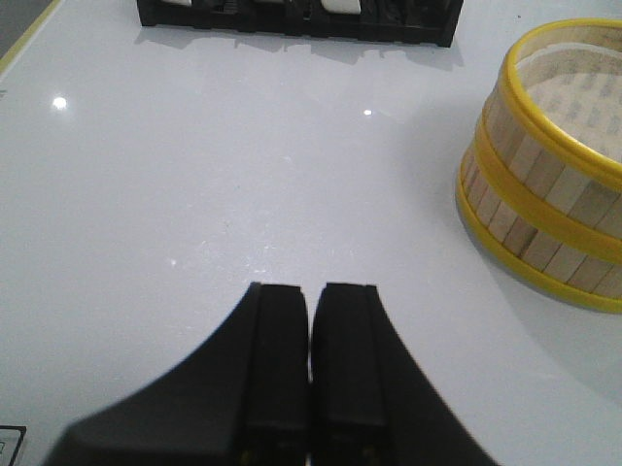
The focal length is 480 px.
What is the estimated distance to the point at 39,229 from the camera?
39.2 cm

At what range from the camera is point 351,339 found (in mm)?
95

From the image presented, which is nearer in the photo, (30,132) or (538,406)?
(538,406)

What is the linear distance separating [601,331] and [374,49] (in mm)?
416

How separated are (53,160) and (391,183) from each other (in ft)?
1.04

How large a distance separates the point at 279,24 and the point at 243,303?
57.5 centimetres

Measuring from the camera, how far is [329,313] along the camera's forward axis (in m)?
0.10

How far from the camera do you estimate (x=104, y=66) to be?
557mm

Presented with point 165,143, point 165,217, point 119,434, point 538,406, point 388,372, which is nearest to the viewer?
point 119,434

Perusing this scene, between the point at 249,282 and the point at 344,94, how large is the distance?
27.2cm

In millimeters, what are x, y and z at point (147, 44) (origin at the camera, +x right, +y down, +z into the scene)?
(-204, -207, 594)

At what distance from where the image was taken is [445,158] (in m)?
0.48

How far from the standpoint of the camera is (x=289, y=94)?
21.21 inches

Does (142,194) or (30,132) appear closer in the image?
(142,194)

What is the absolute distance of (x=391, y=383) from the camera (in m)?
0.08

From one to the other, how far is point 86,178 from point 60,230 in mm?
61

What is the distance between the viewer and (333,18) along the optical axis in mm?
614

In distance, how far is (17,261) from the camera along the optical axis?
1.216 feet

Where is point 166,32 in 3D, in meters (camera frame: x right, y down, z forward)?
(-0.186, -0.230, 0.616)

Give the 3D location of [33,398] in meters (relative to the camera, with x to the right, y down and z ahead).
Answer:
(-0.176, 0.118, 0.303)

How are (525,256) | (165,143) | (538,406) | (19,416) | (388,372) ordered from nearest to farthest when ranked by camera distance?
(388,372) → (19,416) → (538,406) → (525,256) → (165,143)

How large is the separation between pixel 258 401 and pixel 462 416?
0.28 meters

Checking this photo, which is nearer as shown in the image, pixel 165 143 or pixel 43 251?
pixel 43 251
